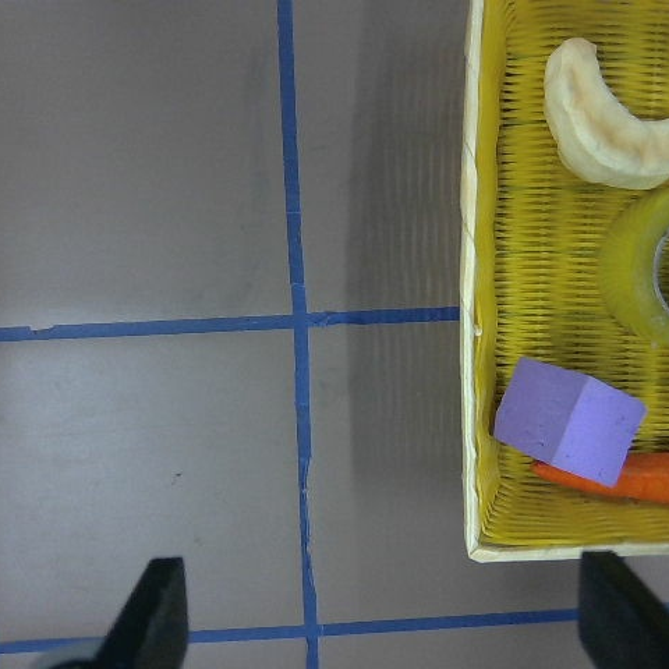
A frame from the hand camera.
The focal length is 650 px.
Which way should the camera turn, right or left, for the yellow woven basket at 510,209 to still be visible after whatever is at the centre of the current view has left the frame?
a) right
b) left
a
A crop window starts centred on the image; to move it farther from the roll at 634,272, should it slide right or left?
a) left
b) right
a
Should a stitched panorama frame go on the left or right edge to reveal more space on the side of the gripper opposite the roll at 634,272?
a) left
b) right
a
